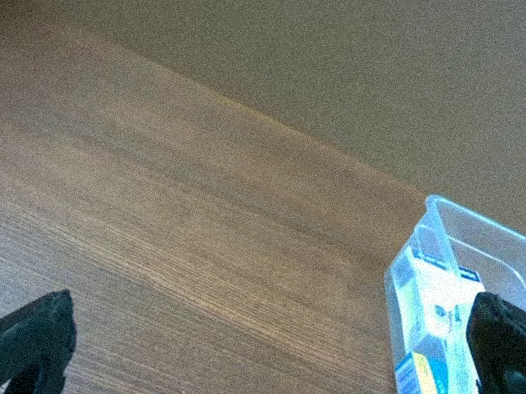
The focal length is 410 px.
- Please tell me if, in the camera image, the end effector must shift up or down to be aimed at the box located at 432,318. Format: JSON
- {"answer": "down"}
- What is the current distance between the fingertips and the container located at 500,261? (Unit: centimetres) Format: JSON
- {"answer_cm": 37.7}
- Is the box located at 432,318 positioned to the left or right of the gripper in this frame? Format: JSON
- {"answer": "right"}
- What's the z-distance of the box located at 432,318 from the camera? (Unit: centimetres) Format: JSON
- {"answer_cm": 30.2}
